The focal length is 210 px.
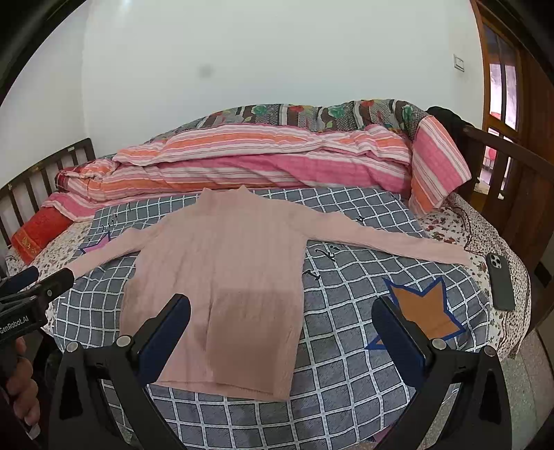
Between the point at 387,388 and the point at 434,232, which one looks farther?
the point at 434,232

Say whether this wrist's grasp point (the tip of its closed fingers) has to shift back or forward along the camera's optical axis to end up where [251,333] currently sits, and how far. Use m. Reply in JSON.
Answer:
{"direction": "forward", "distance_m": 0.142}

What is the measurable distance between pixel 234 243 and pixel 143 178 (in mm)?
492

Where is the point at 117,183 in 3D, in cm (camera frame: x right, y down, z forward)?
(-64.5, -20.7, 64.3)

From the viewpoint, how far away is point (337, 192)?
57.8 centimetres

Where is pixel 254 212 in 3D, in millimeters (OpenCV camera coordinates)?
(-66, -61, 537)

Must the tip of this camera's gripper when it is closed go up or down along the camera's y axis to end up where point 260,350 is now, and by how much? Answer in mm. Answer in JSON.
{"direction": "down", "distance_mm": 115}

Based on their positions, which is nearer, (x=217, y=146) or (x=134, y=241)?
(x=134, y=241)

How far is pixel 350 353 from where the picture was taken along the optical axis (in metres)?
0.251

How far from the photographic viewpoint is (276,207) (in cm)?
55.0

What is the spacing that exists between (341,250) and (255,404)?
309mm

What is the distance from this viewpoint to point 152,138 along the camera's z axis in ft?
2.439

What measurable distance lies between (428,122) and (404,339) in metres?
0.659

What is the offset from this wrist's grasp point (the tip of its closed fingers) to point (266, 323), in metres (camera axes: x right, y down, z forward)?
(-0.022, 0.084, 0.149)

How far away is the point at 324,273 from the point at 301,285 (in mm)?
54

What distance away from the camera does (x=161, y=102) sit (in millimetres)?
744

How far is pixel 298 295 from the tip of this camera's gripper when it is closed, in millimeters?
185

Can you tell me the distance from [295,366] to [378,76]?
1.006m

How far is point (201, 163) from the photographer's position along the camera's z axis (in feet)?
2.018

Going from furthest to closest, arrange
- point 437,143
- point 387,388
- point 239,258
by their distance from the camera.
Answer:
1. point 437,143
2. point 239,258
3. point 387,388

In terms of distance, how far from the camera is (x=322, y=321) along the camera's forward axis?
0.938 feet

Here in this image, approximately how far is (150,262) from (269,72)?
2.558 ft

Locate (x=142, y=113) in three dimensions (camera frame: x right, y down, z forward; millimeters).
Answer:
(-697, -620, 773)

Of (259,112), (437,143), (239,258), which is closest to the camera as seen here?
(239,258)

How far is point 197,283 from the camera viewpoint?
0.338 metres

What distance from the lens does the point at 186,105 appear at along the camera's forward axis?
0.749 meters

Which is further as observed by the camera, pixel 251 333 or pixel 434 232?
pixel 434 232
